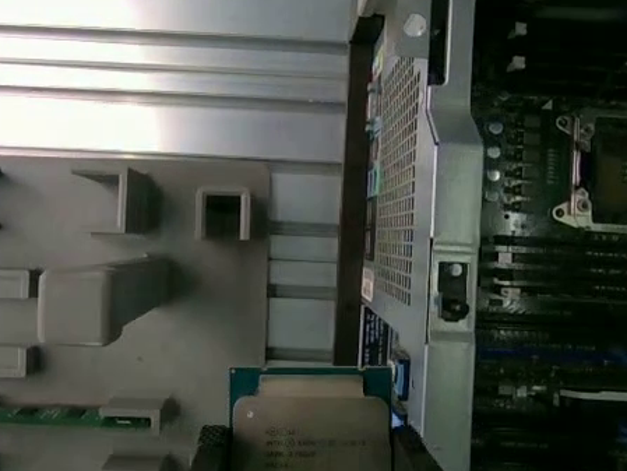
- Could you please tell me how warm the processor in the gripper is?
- I'm sorry, but its temperature can't be told from a photo.
- Depth to point (x=246, y=14), please.
- I'd say 13.8in.
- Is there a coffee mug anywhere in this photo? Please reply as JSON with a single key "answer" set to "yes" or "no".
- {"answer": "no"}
- Where along the depth axis is point (x=576, y=287), counting from the camera?
- Roughly 13.4in from the viewpoint.
- Are the camera and point (x=50, y=414) more than 8.4in apart?
- yes
- Is it the case that the cpu at (x=309, y=452) lies farther from the camera than point (x=564, y=354)?
- no
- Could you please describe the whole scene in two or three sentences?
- A gripper at the bottom of the view holds a processor with a metal lid and a green edge. On the left, a grey plate with raised blocks and holders rests on a ridged metal surface. On the right is a metal computer chassis with a perforated panel and a dark circuit board inside.
